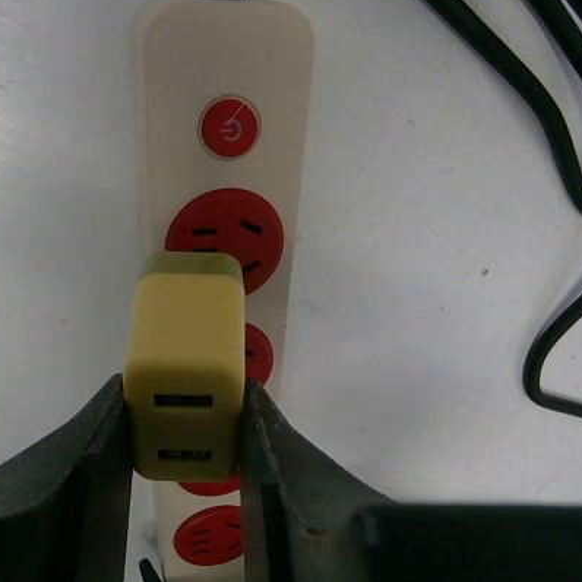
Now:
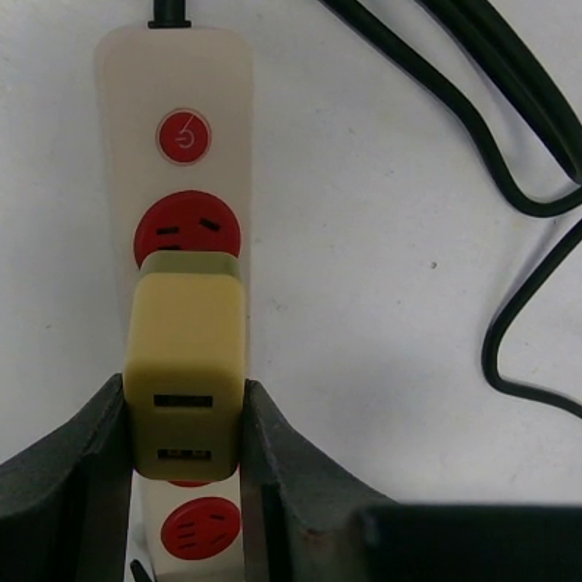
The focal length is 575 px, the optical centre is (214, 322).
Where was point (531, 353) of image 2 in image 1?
[576, 366]
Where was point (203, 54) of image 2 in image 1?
[257, 34]
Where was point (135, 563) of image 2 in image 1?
[144, 563]
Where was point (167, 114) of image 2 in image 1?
[212, 101]
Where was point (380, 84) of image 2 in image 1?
[450, 70]
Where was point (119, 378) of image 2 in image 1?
on the gripper
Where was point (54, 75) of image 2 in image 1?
[82, 46]
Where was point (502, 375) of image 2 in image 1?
[543, 388]
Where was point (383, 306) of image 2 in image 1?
[426, 313]
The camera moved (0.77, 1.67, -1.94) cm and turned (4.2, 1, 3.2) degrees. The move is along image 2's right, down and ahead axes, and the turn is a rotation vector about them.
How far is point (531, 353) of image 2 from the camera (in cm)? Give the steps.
In image 1: (576, 366)
Lens distortion: small
With the camera's turn undone = (576, 366) rotated by (-4.2, -1, -3.2) degrees = (568, 388)
Disparity in x = 568 − 531 = 37 px
Pixels from centre = 568 − 214 = 354 px
Depth = (focal length × move right − pixels from centre × move ahead) / disparity = (575 × 0.77 − 354 × (-1.94)) / 37 = (442.75 − (-686.76)) / 37 = 1129.51 / 37 = 30.5 cm
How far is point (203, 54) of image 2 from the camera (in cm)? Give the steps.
In image 1: (257, 34)
Lens distortion: small
With the camera's turn undone = (257, 34) rotated by (-4.2, -1, -3.2) degrees = (231, 84)
Disparity in y = 84 − 54 = 30 px
Pixels from centre = 84 − 322 = -238 px
Depth = (focal length × move down − pixels from centre × move ahead) / disparity = (575 × 1.67 − (-238) × (-1.94)) / 30 = (960.25 − 461.72) / 30 = 498.53 / 30 = 16.6 cm
